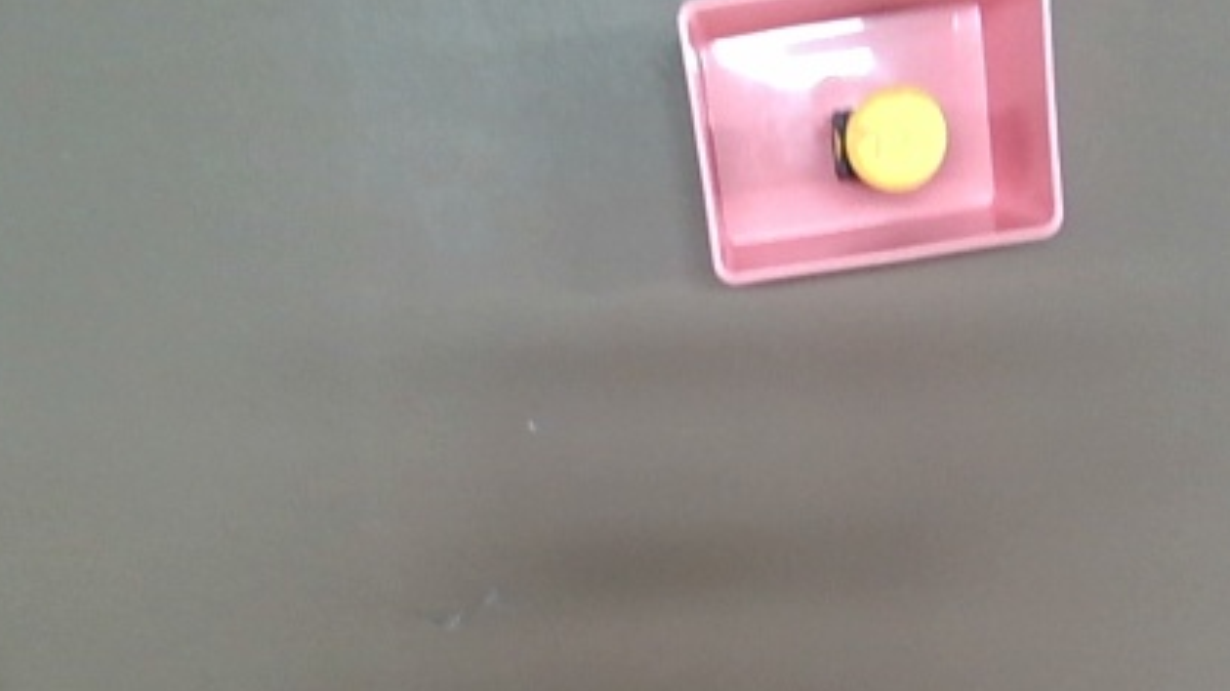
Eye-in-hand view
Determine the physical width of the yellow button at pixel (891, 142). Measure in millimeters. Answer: Probably around 40mm.
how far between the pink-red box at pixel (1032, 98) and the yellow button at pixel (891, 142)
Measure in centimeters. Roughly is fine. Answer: Somewhere around 7cm.
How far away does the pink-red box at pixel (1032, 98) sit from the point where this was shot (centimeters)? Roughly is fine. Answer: Roughly 46cm from the viewpoint.
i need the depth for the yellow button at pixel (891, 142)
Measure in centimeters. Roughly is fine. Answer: 44cm or so.
